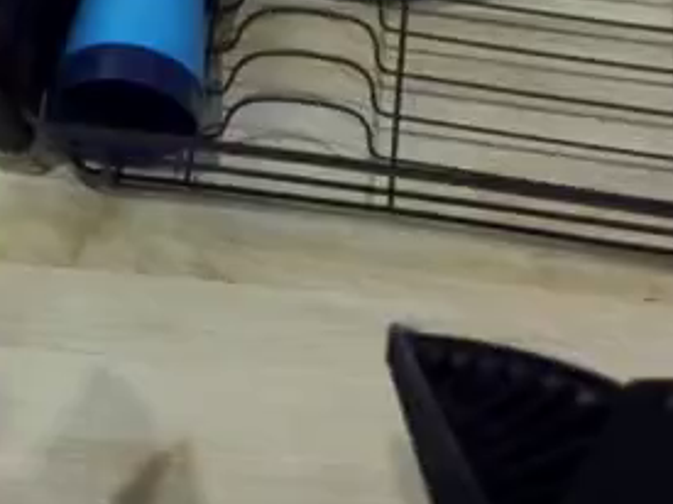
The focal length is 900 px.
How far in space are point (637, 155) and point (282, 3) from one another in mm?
218

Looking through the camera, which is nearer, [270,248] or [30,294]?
[30,294]

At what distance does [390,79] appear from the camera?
1.747 ft

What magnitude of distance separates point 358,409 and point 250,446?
0.058m

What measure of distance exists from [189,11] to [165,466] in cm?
22.8

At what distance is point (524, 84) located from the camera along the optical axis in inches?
21.45

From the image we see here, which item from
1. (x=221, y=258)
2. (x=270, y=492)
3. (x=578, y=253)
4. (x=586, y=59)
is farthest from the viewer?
(x=586, y=59)

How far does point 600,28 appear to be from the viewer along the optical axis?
56.5 cm

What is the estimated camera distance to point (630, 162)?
0.536 meters

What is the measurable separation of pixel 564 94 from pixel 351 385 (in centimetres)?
21.4

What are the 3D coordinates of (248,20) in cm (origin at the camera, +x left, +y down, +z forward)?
(5.3, -13.7, 53.1)

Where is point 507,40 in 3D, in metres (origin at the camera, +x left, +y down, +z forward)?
(-0.097, -0.124, 0.553)

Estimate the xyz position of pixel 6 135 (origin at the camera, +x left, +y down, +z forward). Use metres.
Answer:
(0.166, -0.059, 0.433)

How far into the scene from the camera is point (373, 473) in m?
0.455

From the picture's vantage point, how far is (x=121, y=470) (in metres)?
0.435

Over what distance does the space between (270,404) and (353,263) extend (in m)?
0.090

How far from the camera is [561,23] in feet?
1.846

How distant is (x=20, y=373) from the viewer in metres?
0.443

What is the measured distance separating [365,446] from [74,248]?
185 mm

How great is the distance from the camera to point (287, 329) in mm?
473

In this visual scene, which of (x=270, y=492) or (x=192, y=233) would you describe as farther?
(x=192, y=233)

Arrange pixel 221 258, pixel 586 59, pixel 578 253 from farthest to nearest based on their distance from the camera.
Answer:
pixel 586 59, pixel 578 253, pixel 221 258

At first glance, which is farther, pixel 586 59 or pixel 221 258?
pixel 586 59
